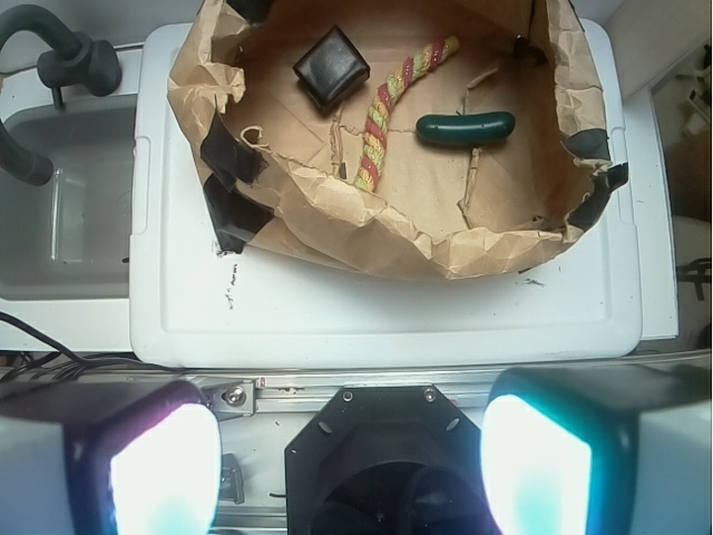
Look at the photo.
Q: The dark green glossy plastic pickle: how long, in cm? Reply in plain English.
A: Estimated 7.5 centimeters.
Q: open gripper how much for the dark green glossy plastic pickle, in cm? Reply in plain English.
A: My estimate is 2.4 centimeters.
